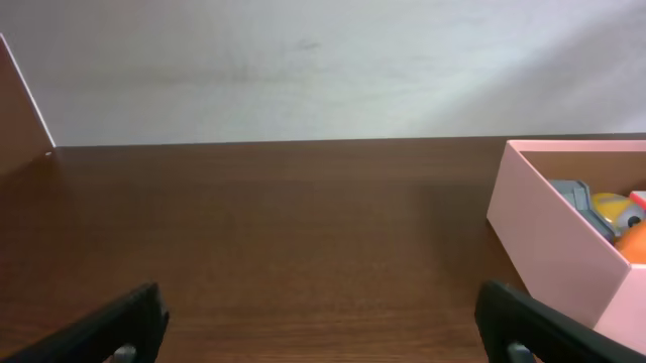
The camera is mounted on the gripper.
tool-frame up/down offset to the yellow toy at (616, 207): 3.5 inches down
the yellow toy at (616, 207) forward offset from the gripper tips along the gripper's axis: 8.1 inches
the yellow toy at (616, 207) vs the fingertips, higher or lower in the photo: higher
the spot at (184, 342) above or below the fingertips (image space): below
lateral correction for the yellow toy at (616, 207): right
